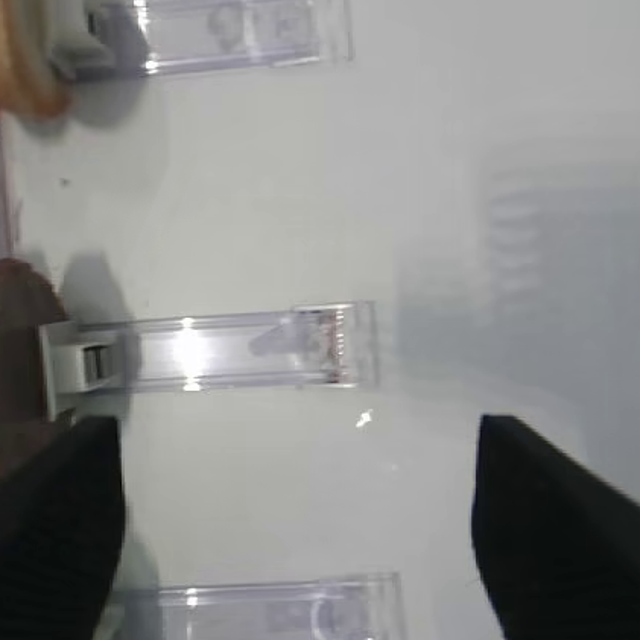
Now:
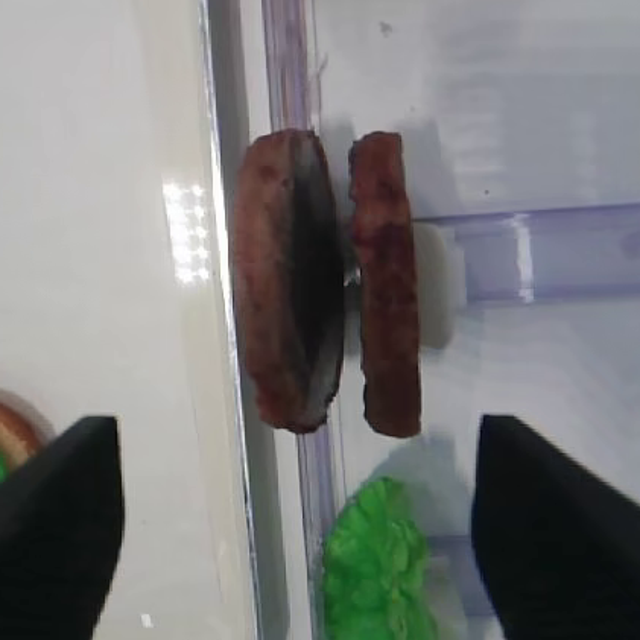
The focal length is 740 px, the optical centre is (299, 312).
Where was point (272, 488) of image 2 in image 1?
out of view
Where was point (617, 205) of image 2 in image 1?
[242, 315]
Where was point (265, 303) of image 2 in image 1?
out of view
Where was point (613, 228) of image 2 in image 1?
[240, 333]
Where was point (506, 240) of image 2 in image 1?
[161, 341]
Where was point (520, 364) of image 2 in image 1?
[176, 440]
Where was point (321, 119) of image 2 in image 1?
[19, 246]
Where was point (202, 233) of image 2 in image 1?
out of view
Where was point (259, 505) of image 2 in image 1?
out of view
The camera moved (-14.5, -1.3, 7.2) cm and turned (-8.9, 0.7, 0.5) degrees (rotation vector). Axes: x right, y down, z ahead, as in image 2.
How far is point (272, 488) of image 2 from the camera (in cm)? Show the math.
In image 1: out of view, so can't triangulate
Depth ~ 29.8 cm
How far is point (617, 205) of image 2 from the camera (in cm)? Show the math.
In image 1: (242, 315)
Lens distortion: small
With the camera's turn undone = (242, 315) rotated by (8.9, -0.7, -0.5) degrees = (232, 200)
Disparity in x = 232 - 617 = -385 px
Pixels from centre = 232 - 299 = -67 px
Depth = (focal length * move right - pixels from centre * move ahead) / disparity = (740 * (-14.5) - (-67) * 7.2) / (-385) = (-10730 - (-482.4)) / (-385) = -10247.6 / (-385) = 26.6 cm
